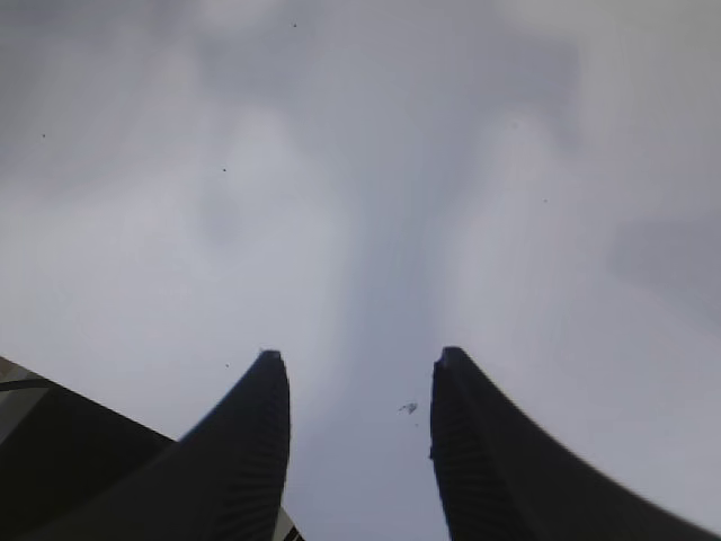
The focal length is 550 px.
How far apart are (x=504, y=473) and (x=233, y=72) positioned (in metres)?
0.228

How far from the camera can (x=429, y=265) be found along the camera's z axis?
0.261 meters

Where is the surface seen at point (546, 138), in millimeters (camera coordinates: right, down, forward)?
(81, -49, 246)

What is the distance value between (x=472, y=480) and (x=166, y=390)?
0.779ft

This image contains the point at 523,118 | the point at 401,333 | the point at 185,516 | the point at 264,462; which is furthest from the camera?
the point at 401,333

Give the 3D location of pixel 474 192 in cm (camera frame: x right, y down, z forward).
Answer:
(5.1, -2.6, 25.3)

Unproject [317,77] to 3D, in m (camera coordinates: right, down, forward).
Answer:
(-0.021, -0.078, 0.252)

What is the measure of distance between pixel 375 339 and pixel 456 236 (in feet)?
0.211

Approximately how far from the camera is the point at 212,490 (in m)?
0.070

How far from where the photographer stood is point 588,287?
0.836 feet

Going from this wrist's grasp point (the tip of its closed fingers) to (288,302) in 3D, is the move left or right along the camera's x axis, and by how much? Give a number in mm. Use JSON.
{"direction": "left", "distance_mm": 35}

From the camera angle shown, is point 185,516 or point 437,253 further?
point 437,253

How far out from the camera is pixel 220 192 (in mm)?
267

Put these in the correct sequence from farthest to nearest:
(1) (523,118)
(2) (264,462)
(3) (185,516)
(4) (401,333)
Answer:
(4) (401,333), (1) (523,118), (2) (264,462), (3) (185,516)

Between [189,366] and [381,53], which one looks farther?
[189,366]

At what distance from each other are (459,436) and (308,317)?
0.184 meters

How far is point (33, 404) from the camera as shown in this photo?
34.7 centimetres

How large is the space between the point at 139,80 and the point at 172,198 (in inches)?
2.23

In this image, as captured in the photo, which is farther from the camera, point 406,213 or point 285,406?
point 406,213

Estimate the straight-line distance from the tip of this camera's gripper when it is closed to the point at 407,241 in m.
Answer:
0.144

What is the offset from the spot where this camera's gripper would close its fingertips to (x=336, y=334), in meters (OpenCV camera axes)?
(-0.012, 0.016, 0.151)

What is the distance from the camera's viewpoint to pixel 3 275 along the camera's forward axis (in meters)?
0.287

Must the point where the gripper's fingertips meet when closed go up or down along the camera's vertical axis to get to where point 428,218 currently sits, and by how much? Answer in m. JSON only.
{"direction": "up", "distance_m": 0.040}

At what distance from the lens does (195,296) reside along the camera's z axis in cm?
27.8

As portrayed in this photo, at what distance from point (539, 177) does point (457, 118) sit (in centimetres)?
4.5

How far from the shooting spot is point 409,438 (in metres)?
0.278

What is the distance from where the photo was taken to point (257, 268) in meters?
0.271
